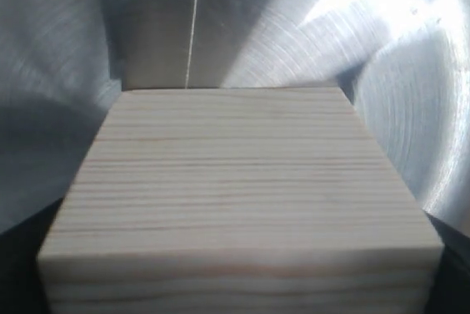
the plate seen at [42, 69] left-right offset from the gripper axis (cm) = 6.4 left
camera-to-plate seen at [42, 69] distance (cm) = 13.7
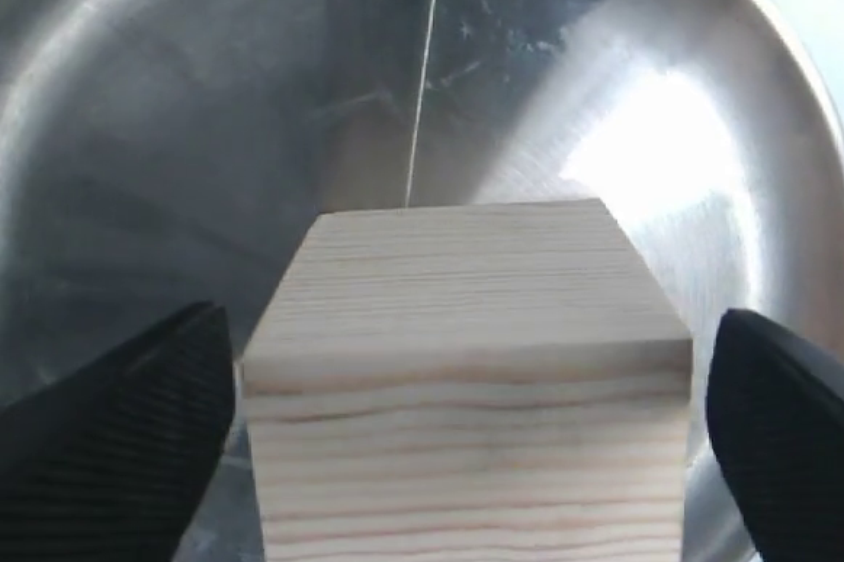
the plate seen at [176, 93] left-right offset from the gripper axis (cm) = 7.3 left
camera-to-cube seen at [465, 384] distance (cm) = 10.9
